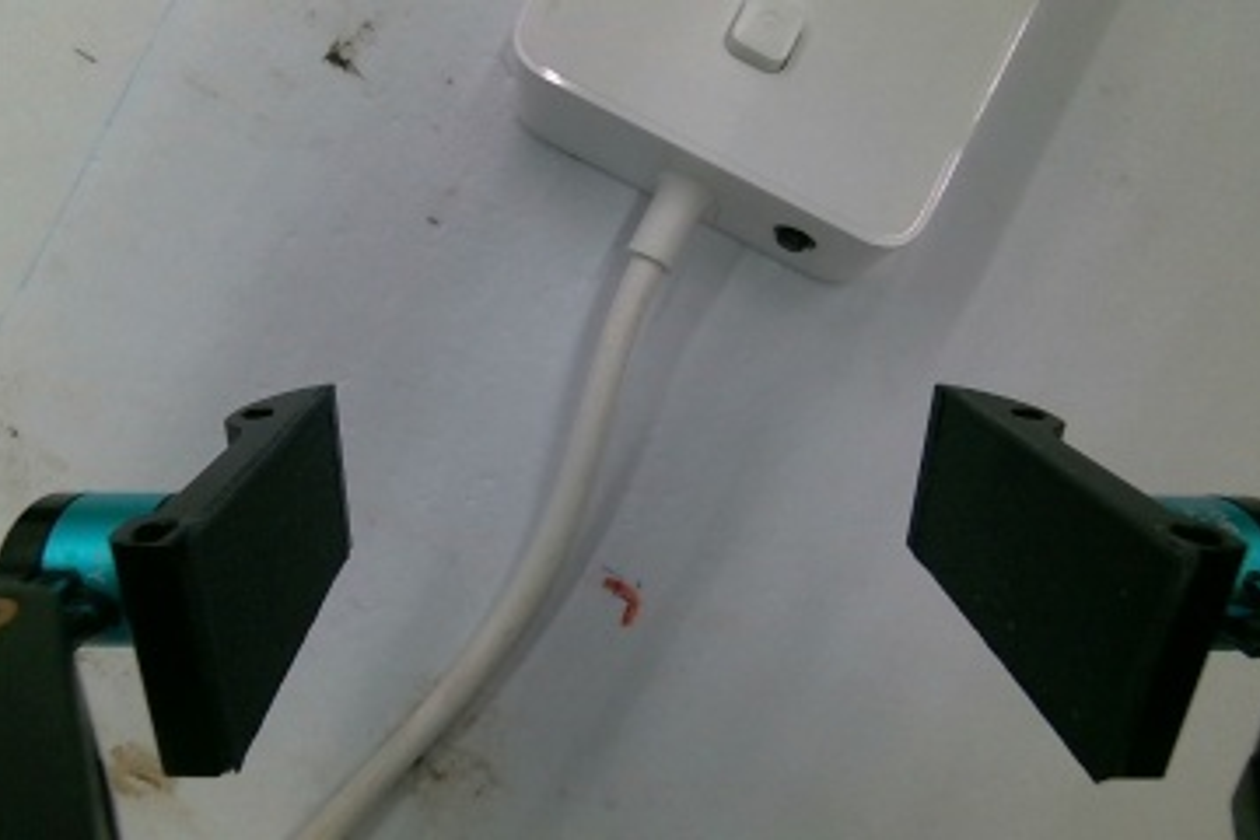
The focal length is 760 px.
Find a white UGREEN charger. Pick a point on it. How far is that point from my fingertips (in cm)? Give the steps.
Where the fingertips would meet: at (628, 470), depth: about 11.4 cm
White UGREEN charger: at (803, 99), depth: about 14.1 cm
Ahead = object depth - fingertip depth = 14.1 - 11.4 = 2.7 cm
Right of the fingertips: about 3.5 cm
Down from the fingertips: about -6.7 cm
Straight-line distance = sqrt(ahead^2 + right^2 + down^2) = sqrt(2.7^2 + 3.5^2 + (-6.7)^2) = 8.0 cm
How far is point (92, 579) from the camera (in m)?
0.075
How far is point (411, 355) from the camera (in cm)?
16.9
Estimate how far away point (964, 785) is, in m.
0.166
